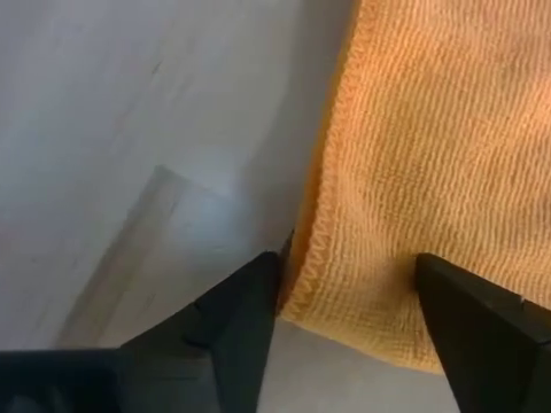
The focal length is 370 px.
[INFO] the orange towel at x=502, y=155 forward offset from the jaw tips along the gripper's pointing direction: 1 cm
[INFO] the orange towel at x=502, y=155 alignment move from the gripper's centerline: 4 cm to the right and 3 cm up
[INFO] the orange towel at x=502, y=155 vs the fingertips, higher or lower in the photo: higher
